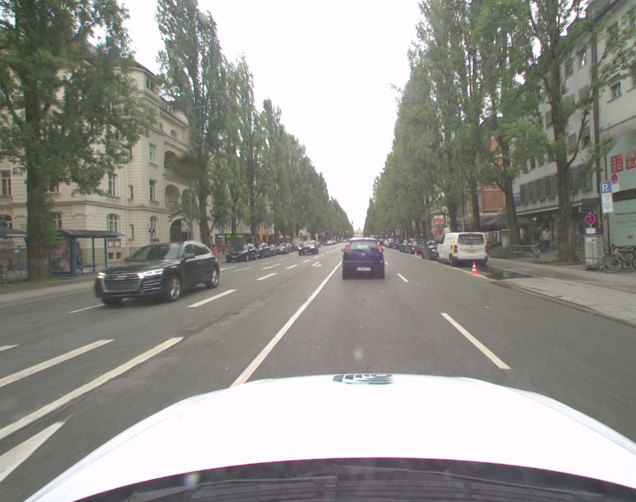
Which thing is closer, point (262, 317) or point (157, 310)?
point (262, 317)

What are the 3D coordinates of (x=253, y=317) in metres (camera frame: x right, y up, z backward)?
(-1.21, -1.29, -7.48)

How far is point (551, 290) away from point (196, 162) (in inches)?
1430

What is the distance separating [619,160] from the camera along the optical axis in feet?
71.7

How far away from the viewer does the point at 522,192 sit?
3590cm

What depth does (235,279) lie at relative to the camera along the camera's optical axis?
16.1m

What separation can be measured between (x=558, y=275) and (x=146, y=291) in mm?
13615

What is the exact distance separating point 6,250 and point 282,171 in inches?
1769

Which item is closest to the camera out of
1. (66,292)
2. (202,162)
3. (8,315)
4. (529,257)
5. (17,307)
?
(8,315)

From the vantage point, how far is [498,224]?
28661 millimetres

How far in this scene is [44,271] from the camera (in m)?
20.0

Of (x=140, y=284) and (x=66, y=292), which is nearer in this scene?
(x=140, y=284)

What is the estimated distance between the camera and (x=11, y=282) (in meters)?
19.6

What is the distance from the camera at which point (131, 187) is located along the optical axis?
1545 inches

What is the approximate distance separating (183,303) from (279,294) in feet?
8.08

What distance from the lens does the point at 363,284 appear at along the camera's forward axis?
42.3 ft

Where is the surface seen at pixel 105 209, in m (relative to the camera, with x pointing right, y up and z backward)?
(-19.38, 3.86, -36.20)

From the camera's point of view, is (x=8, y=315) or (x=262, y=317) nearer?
(x=262, y=317)

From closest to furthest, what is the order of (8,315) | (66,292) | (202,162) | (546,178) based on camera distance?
(8,315) < (66,292) < (546,178) < (202,162)

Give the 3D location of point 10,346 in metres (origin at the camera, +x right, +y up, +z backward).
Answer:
(-4.81, -1.47, -6.47)

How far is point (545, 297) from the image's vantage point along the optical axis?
843 centimetres

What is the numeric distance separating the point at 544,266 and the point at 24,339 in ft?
59.3

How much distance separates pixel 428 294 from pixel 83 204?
33409mm
